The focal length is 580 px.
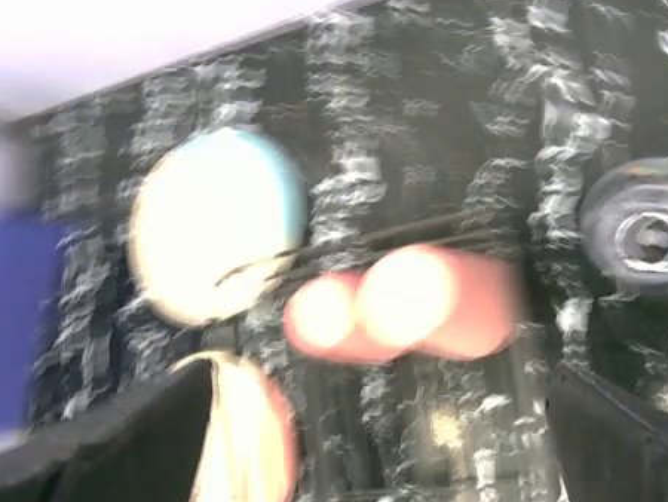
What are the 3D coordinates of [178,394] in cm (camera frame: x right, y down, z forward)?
(-3.3, 3.1, 12.5)

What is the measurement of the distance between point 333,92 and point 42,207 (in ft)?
1.535

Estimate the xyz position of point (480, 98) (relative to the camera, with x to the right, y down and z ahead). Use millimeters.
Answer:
(136, -141, 541)

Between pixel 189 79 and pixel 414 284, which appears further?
pixel 189 79

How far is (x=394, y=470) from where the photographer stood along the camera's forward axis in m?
0.523

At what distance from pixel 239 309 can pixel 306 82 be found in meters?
0.255

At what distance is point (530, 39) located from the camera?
0.526 meters

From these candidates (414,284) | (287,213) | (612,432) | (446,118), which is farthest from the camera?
(287,213)

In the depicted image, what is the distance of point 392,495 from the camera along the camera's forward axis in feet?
1.705

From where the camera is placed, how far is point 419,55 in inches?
22.88

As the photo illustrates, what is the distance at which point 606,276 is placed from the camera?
0.459 metres

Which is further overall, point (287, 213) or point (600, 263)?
point (287, 213)

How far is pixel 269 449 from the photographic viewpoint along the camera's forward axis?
58.5cm

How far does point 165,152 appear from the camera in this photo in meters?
0.737

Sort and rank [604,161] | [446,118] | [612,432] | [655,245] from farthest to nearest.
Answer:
[446,118] > [604,161] > [655,245] > [612,432]

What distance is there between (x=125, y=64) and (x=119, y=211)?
0.178 metres

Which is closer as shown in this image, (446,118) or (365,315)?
(365,315)

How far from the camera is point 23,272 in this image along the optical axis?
29.30 inches

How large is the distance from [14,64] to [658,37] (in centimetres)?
70.5

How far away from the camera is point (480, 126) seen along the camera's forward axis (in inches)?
21.13

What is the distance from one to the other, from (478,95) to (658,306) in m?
0.247

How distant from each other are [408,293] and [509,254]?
6.50 inches

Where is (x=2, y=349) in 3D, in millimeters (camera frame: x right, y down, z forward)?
(-407, 123, 741)
